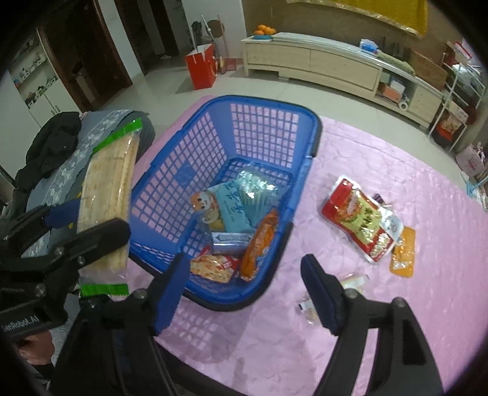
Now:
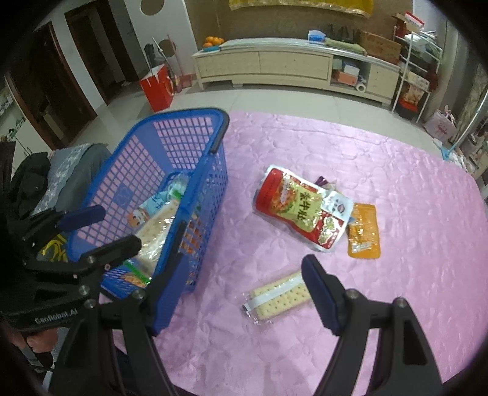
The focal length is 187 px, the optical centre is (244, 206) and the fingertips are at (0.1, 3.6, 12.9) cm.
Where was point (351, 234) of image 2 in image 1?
[394, 252]
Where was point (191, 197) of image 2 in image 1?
[297, 198]
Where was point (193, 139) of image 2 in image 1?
[270, 131]
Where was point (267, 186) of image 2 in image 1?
[337, 195]
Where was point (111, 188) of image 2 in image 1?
[175, 164]
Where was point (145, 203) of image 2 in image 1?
[215, 188]
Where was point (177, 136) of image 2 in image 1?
[254, 124]
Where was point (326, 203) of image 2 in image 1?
[384, 221]
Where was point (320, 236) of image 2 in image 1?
[373, 250]
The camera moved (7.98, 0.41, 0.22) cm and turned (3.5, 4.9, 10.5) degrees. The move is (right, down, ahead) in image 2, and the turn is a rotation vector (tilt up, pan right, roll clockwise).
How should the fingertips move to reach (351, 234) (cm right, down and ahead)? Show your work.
Same point in image 1: (394, 252)
Lens distortion: too large to triangulate
Depth ≈ 24.1 cm
Right of the camera ≈ 15.7 cm
Down from the camera ≈ 4.1 cm
From the fingertips = (right, down, depth) - fingertips = (15.7, 4.1, 24.1) - (0.1, 3.6, 12.9) = (15.6, 0.5, 11.2) cm
If I closed now, would that point be between the fingertips? no
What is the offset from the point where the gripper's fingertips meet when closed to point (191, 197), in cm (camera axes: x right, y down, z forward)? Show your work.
Same point in image 1: (297, 198)
Lens distortion: small
Without the rotation = (297, 198) rotated by (-3.5, -4.9, -10.5) degrees = (279, 202)
Shift in x = 279 - 191 = 88 px
Pixels from centre = 279 - 244 = 35 px
Depth = (focal length · move right - pixels from centre · move ahead) / shift = (187 · 7.98 - 35 · 0.22) / 88 = (1492.26 - 7.7) / 88 = 1484.56 / 88 = 16.9 cm
Right of the camera ≈ -4.9 cm
Down from the camera ≈ -0.9 cm
From the fingertips = (right, down, depth) - fingertips = (-4.9, -0.9, 16.9) - (0.1, 3.6, 12.9) = (-5.0, -4.5, 4.0) cm
If I closed now, would that point be between the fingertips? no
